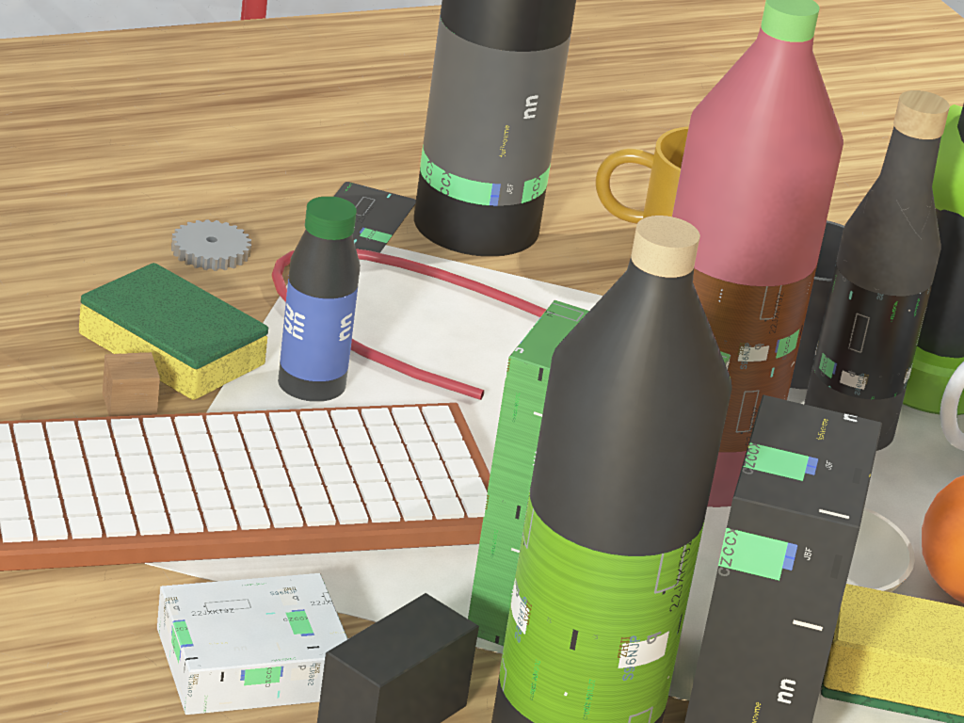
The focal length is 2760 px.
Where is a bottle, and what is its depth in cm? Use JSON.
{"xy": [320, 303], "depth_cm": 165.9}
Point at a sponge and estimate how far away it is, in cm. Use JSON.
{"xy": [174, 329], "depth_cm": 169.2}
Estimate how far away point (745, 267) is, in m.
1.566
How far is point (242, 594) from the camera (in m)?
1.475
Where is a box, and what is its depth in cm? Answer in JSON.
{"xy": [248, 641], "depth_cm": 144.2}
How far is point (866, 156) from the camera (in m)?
2.078
